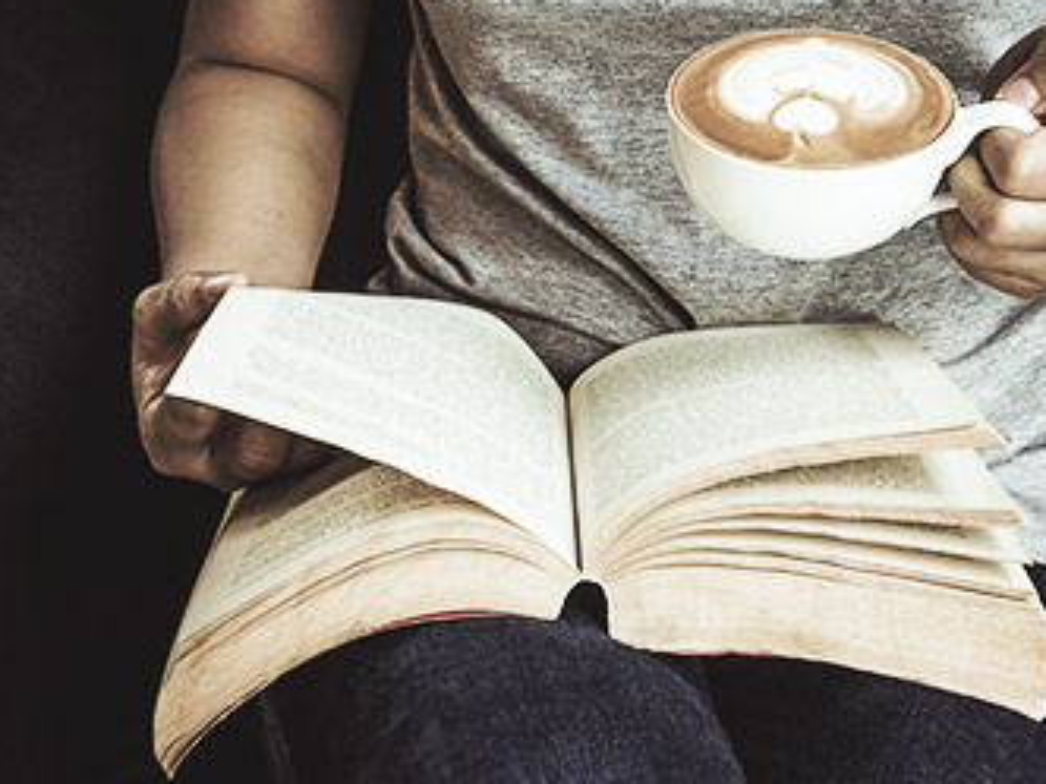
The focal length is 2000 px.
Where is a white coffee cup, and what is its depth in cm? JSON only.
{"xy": [827, 190], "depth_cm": 68.5}
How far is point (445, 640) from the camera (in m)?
0.778
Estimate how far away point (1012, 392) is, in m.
0.893
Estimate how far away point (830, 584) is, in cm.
74.1
